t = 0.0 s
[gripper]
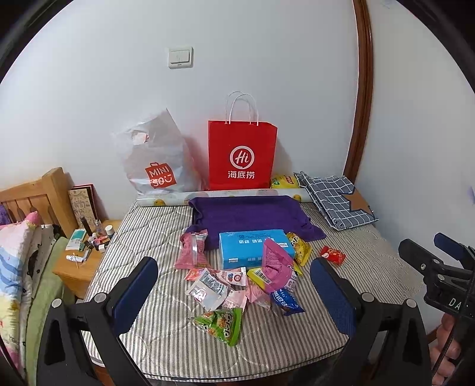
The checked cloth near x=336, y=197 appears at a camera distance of sixty-five centimetres.
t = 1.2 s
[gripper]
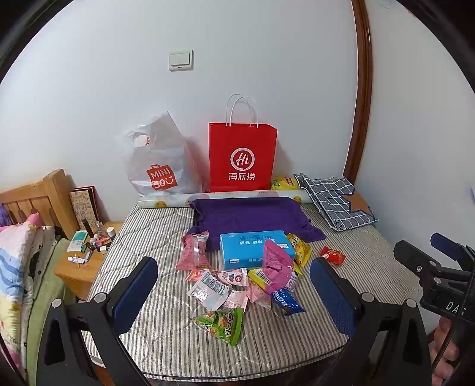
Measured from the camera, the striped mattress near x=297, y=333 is twenty-six centimetres away.
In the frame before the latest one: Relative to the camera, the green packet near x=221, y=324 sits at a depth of twenty-four centimetres.
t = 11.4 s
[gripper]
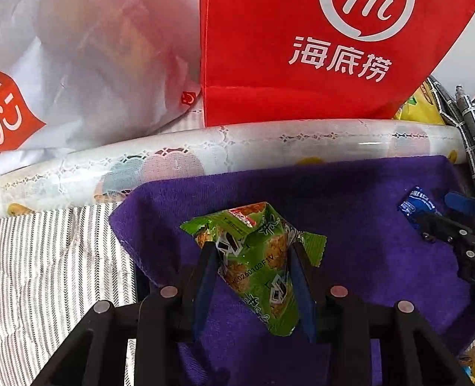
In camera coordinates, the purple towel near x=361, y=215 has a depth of eighteen centimetres.
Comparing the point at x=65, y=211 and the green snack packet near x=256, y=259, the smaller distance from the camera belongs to the green snack packet near x=256, y=259.
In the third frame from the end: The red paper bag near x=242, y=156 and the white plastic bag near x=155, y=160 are twenty-nine centimetres apart.
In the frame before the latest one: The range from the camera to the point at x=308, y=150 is seventy-four centimetres.
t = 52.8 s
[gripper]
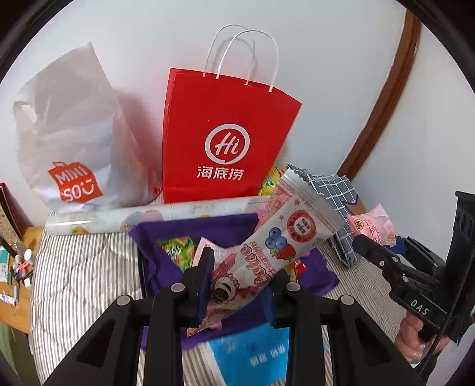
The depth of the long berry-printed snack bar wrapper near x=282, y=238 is eight centimetres.
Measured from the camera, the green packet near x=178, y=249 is twenty-seven centimetres away.
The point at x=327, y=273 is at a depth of thirty-one centimetres.
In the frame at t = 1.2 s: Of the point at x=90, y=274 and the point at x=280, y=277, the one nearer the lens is the point at x=280, y=277.
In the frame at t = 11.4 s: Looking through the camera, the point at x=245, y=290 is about eleven centimetres away.
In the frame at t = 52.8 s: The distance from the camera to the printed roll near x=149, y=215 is twenty-nine centimetres.
